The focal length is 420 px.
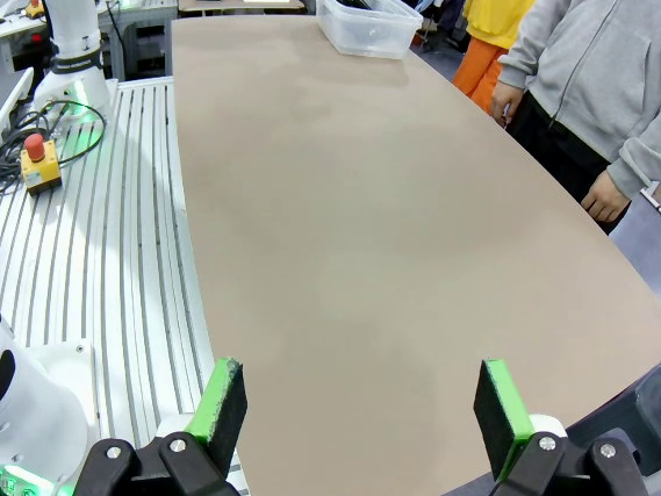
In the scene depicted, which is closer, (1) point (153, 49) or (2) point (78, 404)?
(2) point (78, 404)

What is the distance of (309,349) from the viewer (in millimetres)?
372

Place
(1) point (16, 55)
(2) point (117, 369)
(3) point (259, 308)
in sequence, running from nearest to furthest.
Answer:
1. (3) point (259, 308)
2. (2) point (117, 369)
3. (1) point (16, 55)

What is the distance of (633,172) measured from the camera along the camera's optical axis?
69.6 centimetres

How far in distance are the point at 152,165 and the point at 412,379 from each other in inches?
25.33

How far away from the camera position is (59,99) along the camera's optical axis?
797 mm

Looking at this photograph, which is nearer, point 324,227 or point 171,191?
point 324,227

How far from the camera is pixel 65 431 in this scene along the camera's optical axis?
360mm

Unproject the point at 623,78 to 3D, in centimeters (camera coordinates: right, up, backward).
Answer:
(59.2, 35.6, -66.2)

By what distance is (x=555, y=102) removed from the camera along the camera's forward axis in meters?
0.834

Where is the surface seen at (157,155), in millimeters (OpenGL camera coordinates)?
(-350, 189, -790)

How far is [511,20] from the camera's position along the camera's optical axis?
5.578 feet

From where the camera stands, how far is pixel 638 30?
0.601 m

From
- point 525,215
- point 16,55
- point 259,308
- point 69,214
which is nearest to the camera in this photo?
point 259,308

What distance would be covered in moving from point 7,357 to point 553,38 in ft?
3.747

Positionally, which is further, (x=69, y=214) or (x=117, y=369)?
(x=69, y=214)

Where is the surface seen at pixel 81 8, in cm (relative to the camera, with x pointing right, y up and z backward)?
(-54.5, 52.5, -69.7)

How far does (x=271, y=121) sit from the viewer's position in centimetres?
64.2

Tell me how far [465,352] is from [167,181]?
59.6 centimetres

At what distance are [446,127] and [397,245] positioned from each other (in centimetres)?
34.7

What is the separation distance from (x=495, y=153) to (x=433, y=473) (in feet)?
1.817

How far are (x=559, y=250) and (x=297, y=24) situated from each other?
0.900 metres

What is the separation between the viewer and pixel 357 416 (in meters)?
0.332
